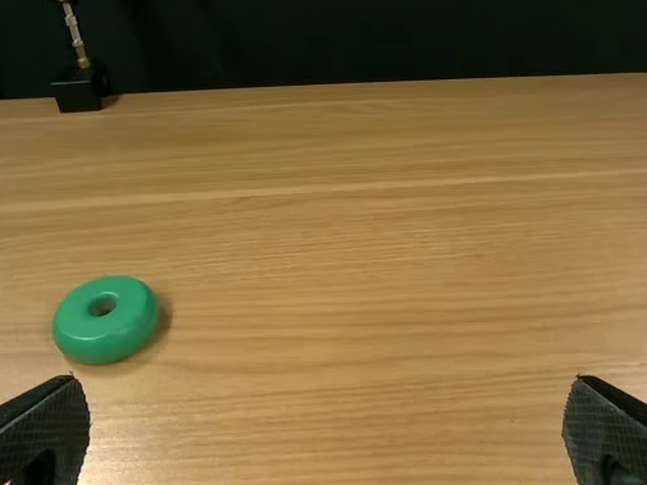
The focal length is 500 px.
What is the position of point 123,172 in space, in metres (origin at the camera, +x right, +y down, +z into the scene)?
(-0.180, -0.064, 0.445)

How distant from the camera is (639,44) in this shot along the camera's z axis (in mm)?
660

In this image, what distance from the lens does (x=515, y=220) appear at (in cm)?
37.8

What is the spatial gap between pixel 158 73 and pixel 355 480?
0.622 m

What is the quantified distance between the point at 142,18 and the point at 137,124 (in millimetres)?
213

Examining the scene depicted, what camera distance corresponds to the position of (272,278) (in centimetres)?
33.3

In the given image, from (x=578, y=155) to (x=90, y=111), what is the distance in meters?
0.509

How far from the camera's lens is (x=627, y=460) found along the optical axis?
76 millimetres

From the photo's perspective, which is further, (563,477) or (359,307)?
(359,307)

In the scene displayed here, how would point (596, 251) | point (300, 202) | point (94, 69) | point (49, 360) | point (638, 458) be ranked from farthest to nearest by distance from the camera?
point (94, 69) → point (300, 202) → point (596, 251) → point (49, 360) → point (638, 458)

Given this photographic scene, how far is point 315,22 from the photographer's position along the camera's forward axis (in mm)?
645

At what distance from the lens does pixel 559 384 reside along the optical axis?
0.265 m

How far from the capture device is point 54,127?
20.50 inches

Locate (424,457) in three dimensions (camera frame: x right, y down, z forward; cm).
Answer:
(4.7, 10.1, 23.6)

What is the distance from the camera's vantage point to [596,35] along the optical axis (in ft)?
2.145

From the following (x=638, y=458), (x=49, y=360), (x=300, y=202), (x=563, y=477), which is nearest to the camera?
(x=638, y=458)

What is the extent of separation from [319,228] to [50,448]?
0.972ft

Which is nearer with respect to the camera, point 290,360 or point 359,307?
point 290,360

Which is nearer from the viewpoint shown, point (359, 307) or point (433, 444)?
point (433, 444)

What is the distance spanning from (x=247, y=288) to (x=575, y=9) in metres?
0.595

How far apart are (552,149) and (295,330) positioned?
1.040ft

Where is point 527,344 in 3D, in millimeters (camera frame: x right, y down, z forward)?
(117, 59, 286)

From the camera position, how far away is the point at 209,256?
352mm
